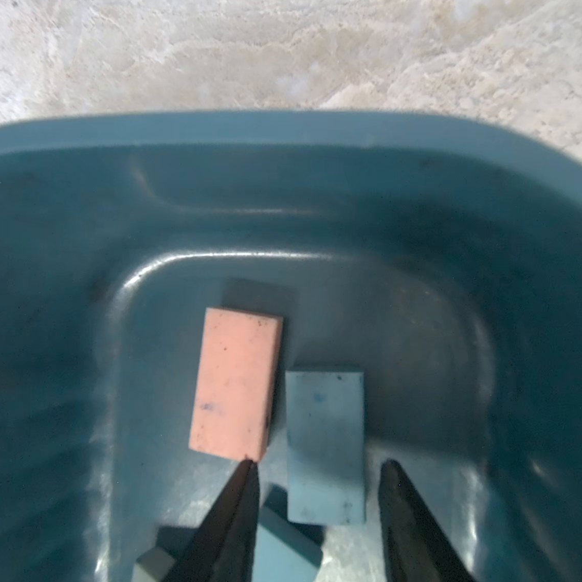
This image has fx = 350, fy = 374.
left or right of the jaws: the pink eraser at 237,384 Left, no doubt.
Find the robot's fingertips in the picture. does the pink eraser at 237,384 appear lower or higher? In the picture, the pink eraser at 237,384 appears higher than the robot's fingertips.
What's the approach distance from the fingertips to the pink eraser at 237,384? Roughly 1 inch ahead of the tips.
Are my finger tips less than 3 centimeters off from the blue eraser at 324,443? Yes.
